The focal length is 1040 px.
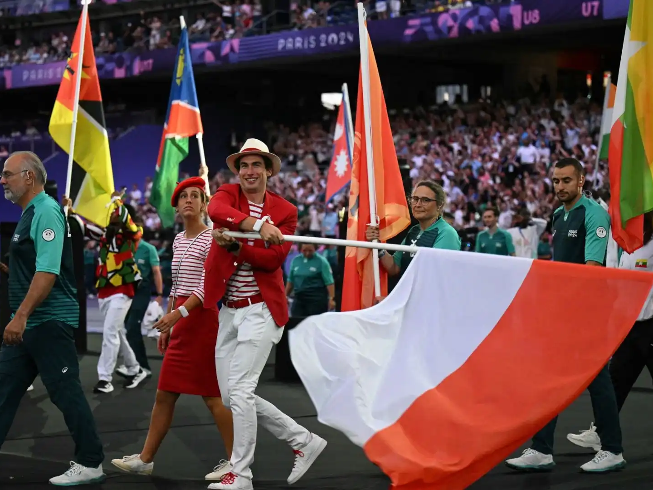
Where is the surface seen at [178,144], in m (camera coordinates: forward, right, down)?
(12.73, -1.81, -1.24)

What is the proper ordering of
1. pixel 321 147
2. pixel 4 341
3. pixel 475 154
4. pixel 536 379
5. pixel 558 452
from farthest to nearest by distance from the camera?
pixel 321 147
pixel 475 154
pixel 558 452
pixel 4 341
pixel 536 379

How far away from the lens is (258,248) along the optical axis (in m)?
6.13

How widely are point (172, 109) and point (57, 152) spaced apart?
75.1 ft

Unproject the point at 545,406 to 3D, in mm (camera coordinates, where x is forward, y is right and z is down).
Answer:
(4951, 1045, 768)

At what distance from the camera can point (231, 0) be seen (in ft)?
112

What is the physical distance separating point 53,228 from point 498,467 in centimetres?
326

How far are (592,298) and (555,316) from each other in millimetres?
196

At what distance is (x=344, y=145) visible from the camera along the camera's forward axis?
1694 centimetres

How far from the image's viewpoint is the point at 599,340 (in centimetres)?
499

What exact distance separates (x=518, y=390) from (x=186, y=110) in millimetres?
8531

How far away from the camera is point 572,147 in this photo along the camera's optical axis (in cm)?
2157

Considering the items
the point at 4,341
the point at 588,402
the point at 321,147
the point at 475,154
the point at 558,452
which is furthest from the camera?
the point at 321,147

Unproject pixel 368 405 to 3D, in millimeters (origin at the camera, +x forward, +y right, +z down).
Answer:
(4922, 199, 761)

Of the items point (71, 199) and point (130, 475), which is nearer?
point (130, 475)

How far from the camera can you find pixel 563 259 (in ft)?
22.2

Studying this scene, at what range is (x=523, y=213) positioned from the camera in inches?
708

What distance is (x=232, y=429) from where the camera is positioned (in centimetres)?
667

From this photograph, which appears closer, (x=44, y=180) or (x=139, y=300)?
(x=44, y=180)

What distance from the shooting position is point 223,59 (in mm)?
29693

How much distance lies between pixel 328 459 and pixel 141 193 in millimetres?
25774

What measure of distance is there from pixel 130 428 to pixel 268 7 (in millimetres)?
23506

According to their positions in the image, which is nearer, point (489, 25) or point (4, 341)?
point (4, 341)
